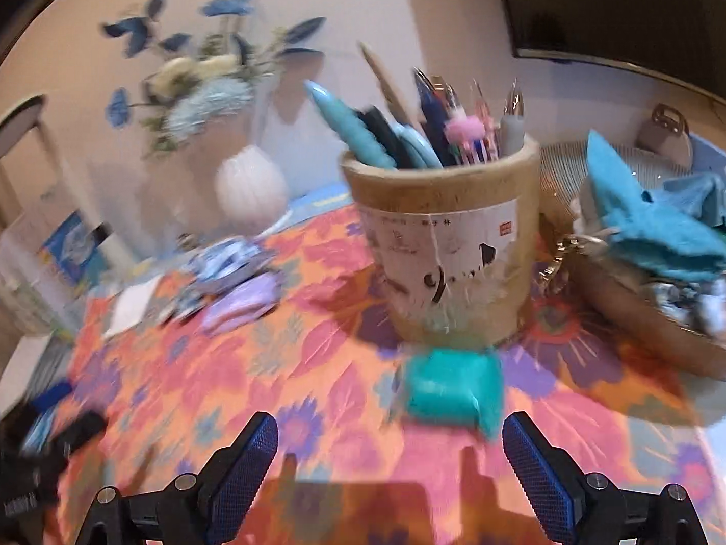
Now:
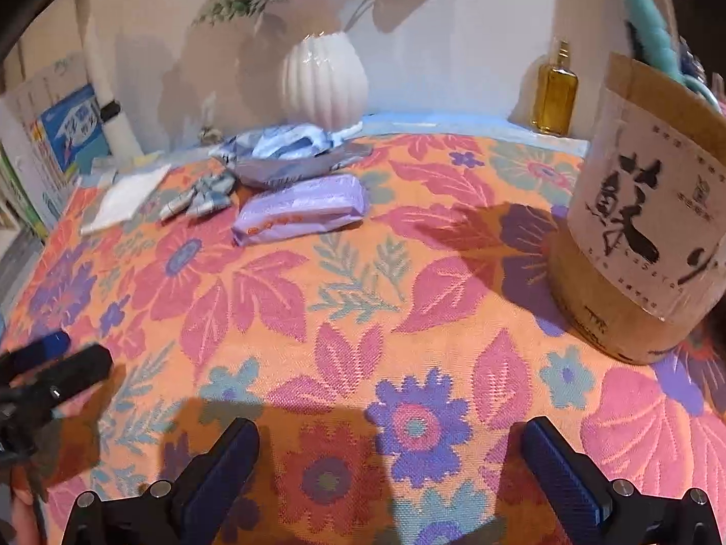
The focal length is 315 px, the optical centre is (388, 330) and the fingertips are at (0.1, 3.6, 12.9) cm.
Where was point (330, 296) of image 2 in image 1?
[258, 361]
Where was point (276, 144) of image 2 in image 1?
[215, 264]
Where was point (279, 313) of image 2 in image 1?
[231, 377]
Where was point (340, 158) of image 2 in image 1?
[260, 262]
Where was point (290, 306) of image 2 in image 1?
[237, 372]
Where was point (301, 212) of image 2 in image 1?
[238, 310]
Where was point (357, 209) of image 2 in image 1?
[270, 299]
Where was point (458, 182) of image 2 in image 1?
[346, 253]
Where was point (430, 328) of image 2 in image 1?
[308, 371]
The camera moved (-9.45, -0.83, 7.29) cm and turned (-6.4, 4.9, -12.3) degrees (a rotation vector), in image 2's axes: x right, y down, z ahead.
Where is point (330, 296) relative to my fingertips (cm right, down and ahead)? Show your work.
Same point in image 1: (258, 361)
Lens distortion: too large to triangulate
Depth by eye ~ 15.1 cm
Right of the camera = (x - centre x) * depth / focal length = (330 - 388) * 15.1 / 315 = -2.8 cm
Down from the camera = (y - centre y) * depth / focal length = (296 - 330) * 15.1 / 315 = -1.6 cm
From the fingertips = (right, down, depth) - fingertips = (-2.8, -1.6, 15.1) - (0.1, 3.6, 12.9) = (-2.9, -5.2, 2.2) cm
If I closed now, would that point be between the fingertips? no
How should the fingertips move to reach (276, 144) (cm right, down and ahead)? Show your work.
Same point in image 1: (215, 264)
Lens distortion: too large to triangulate
Depth by eye ~ 16.6 cm
Right of the camera ~ -7.2 cm
Down from the camera ~ -11.8 cm
From the fingertips = (right, down, depth) - fingertips = (-7.2, -11.8, 16.6) - (0.1, 3.6, 12.9) = (-7.3, -15.4, 3.7) cm
If I closed now, would that point be between the fingertips? no
